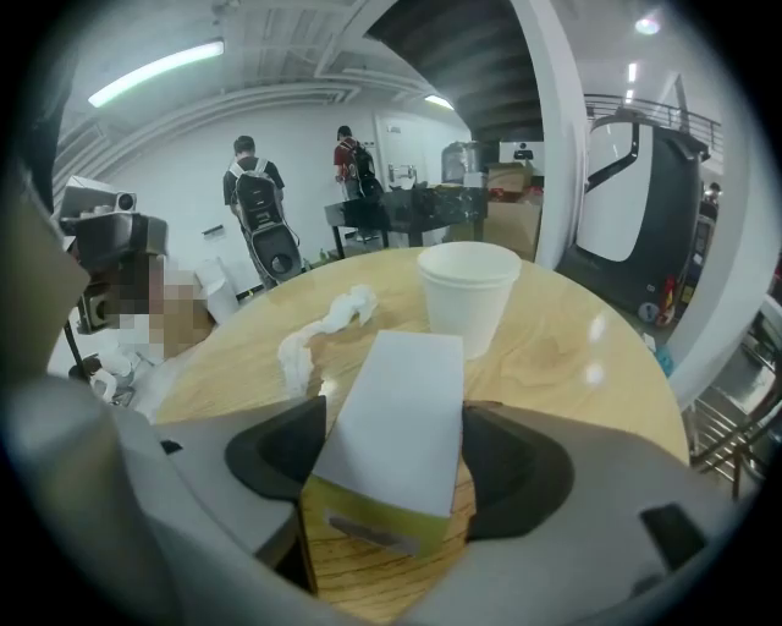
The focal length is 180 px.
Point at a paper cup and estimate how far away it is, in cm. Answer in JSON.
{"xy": [468, 292], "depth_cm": 10.7}
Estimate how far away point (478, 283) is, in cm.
10.1
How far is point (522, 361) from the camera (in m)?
0.129
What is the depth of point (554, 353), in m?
0.127
